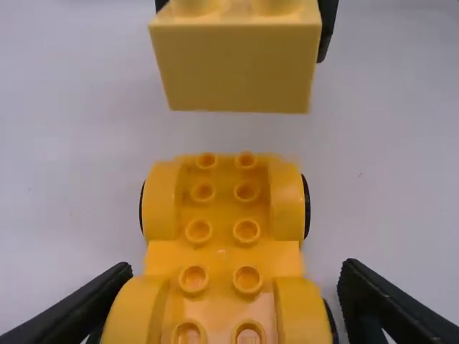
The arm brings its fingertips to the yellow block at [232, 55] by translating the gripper 1 millimetre left, 69 millimetres up and 5 millimetres back.
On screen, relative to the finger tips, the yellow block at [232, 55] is higher.
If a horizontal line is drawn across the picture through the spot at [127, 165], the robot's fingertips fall below it.
